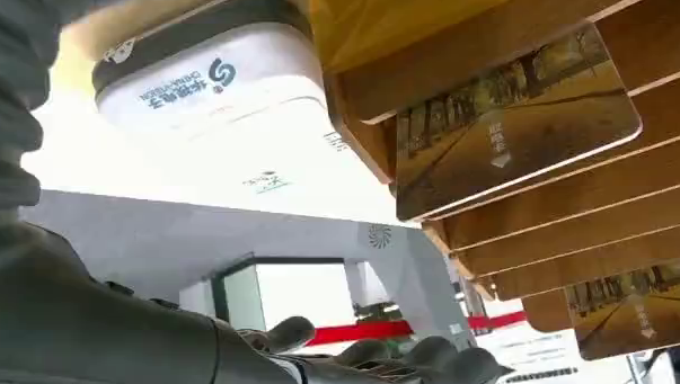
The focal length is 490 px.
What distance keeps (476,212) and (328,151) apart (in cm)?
9.5

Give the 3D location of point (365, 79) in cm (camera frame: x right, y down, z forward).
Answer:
(0.8, -3.3, 14.8)

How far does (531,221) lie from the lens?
17.5 cm

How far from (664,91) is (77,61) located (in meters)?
0.213

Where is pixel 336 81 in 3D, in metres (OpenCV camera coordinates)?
(-0.001, -0.033, 0.149)

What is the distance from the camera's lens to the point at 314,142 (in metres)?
0.240

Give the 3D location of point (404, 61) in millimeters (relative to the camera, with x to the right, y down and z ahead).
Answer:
(19, -37, 142)

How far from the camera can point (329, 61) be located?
15.3cm

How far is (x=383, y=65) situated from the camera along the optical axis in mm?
146

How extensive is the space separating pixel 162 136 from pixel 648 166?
183 mm

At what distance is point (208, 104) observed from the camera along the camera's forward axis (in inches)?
7.63

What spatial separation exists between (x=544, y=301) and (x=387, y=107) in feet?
0.478

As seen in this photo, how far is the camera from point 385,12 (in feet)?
0.475

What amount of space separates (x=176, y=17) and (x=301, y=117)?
0.200 feet

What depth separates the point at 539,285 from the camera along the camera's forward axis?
213 mm

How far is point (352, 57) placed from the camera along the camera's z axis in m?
0.149

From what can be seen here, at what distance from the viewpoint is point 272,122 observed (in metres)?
0.215
